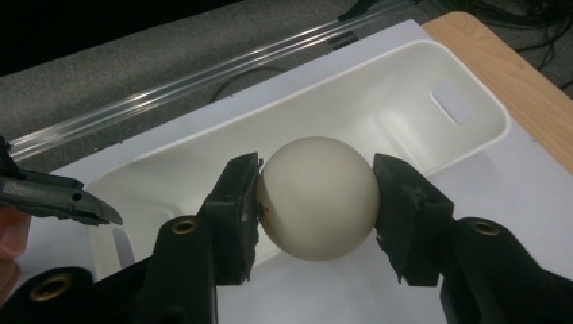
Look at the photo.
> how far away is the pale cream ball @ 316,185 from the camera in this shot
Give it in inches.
3.3
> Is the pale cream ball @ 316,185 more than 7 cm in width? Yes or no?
No.
